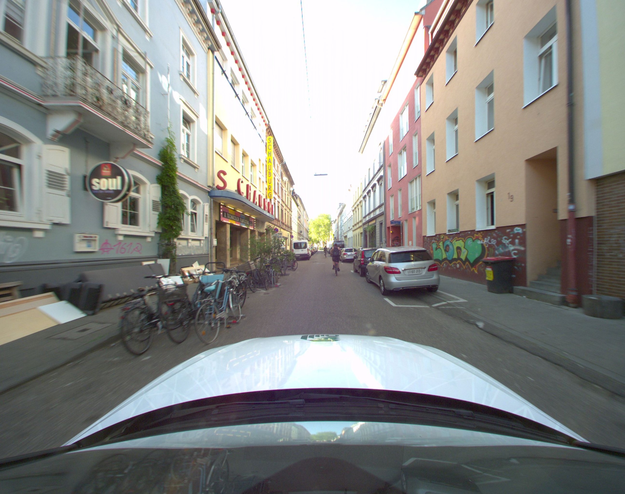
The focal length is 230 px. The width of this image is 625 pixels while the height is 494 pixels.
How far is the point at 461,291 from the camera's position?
24.3 feet

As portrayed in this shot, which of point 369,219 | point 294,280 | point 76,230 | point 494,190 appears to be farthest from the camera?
point 369,219

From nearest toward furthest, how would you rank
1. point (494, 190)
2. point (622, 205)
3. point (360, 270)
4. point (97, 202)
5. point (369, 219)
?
point (622, 205) < point (97, 202) < point (494, 190) < point (360, 270) < point (369, 219)

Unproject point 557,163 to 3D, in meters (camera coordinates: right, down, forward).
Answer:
(5.80, -1.96, 5.64)

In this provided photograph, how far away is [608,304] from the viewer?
4.52 metres

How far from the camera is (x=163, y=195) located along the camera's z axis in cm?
872

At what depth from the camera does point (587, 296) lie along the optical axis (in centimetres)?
470

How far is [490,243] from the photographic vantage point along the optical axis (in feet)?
26.0

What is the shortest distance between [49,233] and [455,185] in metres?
12.9

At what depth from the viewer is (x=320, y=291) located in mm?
7906

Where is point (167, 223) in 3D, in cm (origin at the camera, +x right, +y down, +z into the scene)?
(-547, -79, 856)

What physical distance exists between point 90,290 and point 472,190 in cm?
1191

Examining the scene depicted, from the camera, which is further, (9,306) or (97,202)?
(97,202)

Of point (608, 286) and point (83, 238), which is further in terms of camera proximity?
point (83, 238)

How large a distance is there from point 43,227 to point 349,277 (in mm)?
10534

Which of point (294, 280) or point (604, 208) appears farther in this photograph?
point (294, 280)

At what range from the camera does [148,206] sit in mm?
8077

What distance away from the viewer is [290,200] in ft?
149

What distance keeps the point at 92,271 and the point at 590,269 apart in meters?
11.7

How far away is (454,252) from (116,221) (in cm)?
1223

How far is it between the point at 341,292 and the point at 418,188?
32.5 ft

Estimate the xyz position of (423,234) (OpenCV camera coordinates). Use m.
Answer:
(5.98, -0.63, 13.14)

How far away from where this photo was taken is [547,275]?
6.26 meters
